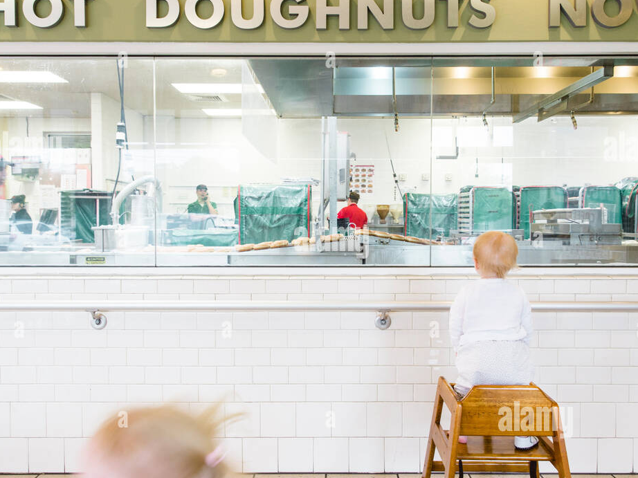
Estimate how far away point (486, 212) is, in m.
3.82
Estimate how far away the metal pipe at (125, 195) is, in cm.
352.9
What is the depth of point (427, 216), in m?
3.67
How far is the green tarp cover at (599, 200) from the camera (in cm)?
380.9
